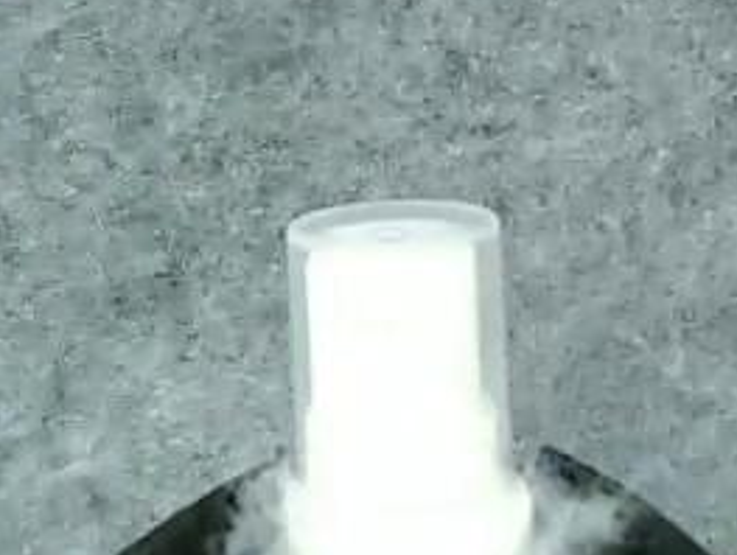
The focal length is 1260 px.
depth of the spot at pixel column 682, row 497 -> Somewhere near 217 mm.
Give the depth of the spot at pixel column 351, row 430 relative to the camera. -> 112 mm, roughly.
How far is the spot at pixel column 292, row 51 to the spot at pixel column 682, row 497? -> Roughly 100 mm in a straight line.
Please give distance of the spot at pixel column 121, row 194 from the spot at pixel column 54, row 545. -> Around 61 mm, point to point.
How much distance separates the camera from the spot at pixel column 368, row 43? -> It's roughly 198 mm from the lens.
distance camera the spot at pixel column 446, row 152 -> Approximately 202 mm.
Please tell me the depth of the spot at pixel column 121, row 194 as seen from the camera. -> Maybe 202 mm.
